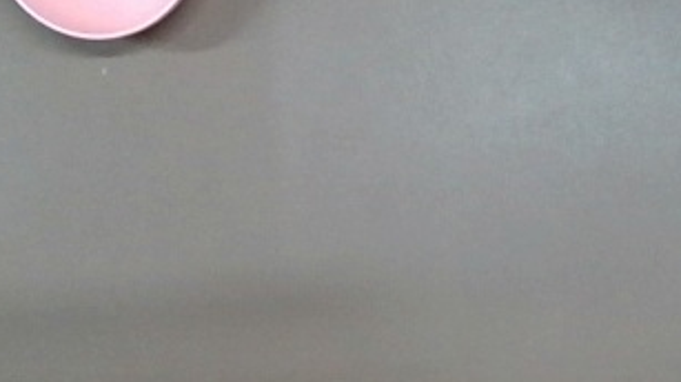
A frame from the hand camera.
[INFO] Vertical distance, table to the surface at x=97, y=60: 0 inches
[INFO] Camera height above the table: 24 inches
